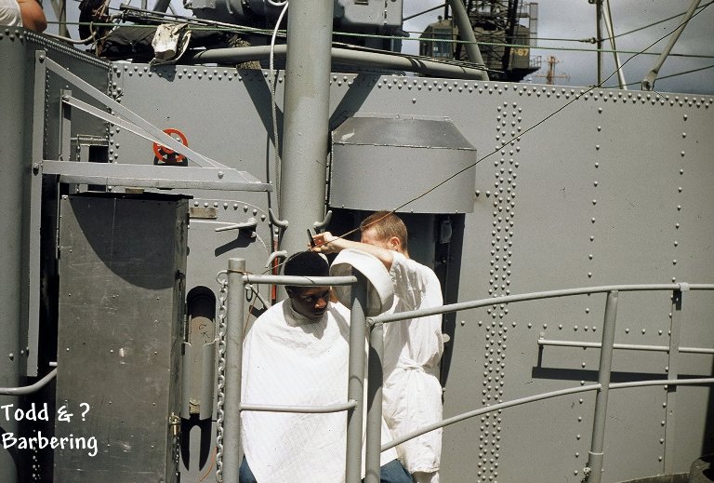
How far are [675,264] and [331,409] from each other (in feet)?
11.3

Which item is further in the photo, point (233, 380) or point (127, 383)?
point (127, 383)

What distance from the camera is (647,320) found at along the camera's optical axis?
555 centimetres

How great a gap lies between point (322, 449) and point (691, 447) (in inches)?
130

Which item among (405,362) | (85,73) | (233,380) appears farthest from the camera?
(85,73)

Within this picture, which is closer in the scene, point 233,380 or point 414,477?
point 233,380

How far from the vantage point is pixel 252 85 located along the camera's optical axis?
527 centimetres

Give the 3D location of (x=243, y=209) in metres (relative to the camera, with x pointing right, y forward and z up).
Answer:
(-0.71, 5.19, 0.20)

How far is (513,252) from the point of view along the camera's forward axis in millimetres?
5410

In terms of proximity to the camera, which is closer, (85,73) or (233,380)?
(233,380)

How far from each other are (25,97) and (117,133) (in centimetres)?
126

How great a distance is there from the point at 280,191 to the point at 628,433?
2.84 metres

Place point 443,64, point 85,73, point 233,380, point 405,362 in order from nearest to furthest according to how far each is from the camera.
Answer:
point 233,380
point 405,362
point 85,73
point 443,64

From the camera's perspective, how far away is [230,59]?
5.53 m

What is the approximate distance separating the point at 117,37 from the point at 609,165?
135 inches

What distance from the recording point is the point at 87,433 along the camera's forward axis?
3842 mm

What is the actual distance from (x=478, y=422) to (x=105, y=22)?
3.88 metres

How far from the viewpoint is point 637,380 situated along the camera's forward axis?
18.3ft

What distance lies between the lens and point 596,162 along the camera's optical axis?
5.45 meters

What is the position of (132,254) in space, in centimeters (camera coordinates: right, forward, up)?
(-105, 389, -6)

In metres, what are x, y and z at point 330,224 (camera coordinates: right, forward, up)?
(-0.17, 5.29, 0.11)

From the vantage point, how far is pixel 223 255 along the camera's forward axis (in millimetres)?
5141

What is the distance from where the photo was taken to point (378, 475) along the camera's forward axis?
321 cm
